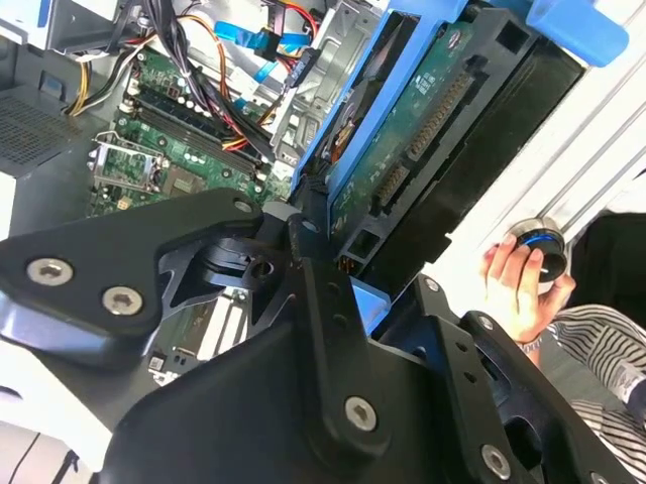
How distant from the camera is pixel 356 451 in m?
0.06

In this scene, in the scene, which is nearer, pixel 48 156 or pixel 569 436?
pixel 569 436

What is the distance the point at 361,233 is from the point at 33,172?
0.32 metres

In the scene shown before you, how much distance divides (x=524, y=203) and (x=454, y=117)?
42.9cm

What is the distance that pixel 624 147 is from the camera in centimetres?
43.8

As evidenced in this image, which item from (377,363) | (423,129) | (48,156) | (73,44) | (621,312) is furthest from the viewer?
(621,312)

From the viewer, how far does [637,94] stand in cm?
40.8

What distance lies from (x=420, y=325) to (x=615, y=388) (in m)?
0.75

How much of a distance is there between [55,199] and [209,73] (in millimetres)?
194

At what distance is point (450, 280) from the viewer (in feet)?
1.76

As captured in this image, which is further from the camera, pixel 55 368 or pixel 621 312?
pixel 621 312

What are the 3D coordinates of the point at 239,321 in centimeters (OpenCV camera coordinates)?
(-10.6, 10.6, 52.3)

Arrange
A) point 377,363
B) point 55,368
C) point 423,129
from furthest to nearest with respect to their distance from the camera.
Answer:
point 423,129, point 377,363, point 55,368

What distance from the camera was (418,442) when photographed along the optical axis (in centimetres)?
7.0

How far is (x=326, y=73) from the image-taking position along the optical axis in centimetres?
39.5

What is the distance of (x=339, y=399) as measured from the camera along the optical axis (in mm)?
63

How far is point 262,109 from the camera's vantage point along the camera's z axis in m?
0.41

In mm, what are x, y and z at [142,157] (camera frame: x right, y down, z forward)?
(-196, -91, 439)

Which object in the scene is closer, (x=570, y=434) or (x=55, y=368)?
(x=55, y=368)

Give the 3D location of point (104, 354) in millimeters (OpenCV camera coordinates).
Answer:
(-33, 18, 61)

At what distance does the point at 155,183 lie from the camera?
0.45m

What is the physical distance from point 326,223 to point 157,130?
0.35 meters

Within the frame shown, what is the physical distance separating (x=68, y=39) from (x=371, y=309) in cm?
28.5
